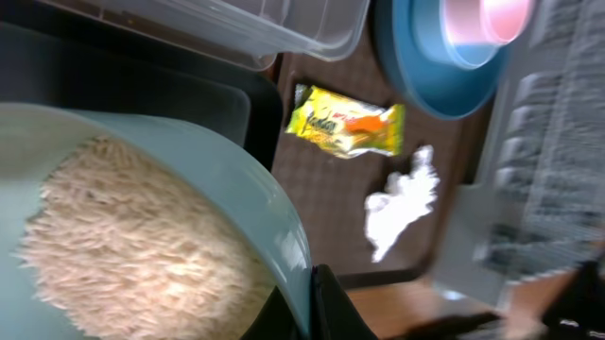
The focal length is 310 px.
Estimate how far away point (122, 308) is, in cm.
11.1
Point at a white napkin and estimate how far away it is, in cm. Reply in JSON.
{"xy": [398, 207], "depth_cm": 34.5}
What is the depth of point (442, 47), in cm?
31.4
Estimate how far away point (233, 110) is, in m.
0.252
